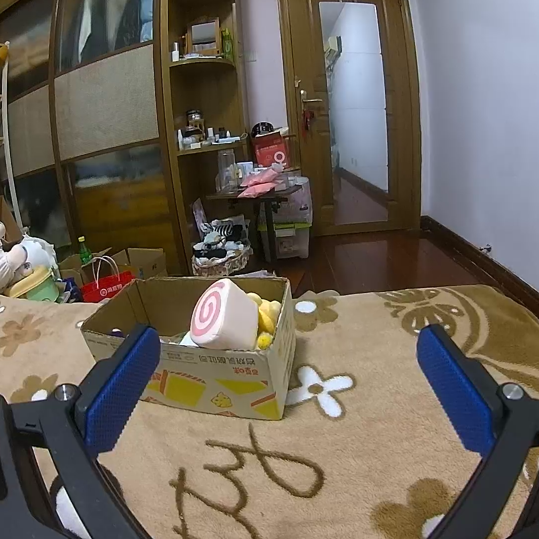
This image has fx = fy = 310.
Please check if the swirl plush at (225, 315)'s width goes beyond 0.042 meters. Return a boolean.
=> true
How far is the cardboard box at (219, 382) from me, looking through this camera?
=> around 0.288 meters
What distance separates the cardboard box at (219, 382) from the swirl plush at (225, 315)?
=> around 0.079 meters
